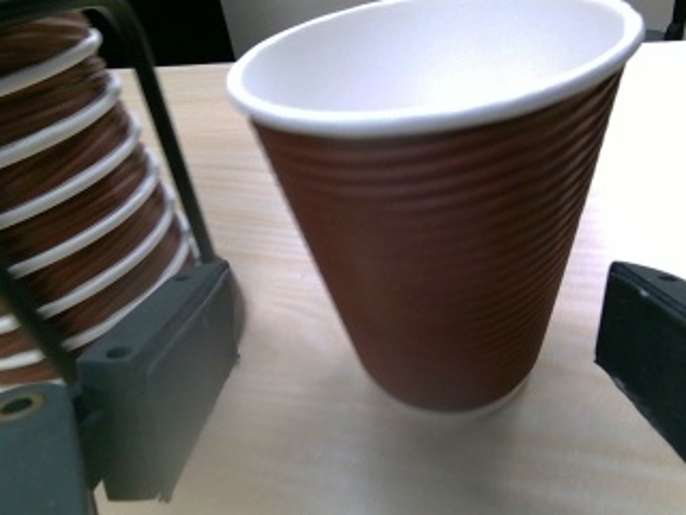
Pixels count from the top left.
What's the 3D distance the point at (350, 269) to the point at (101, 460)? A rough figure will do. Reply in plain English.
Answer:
A straight line from the point at (350, 269) to the point at (101, 460) would be 6 centimeters long.
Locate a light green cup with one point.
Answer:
I can't answer that: there isn't a light green cup in the photo.
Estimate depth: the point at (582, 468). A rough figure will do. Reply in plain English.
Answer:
The point at (582, 468) lies at roughly 13 centimeters from the camera.
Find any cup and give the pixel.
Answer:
(436, 215)
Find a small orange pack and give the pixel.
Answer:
There isn't a small orange pack in this view.
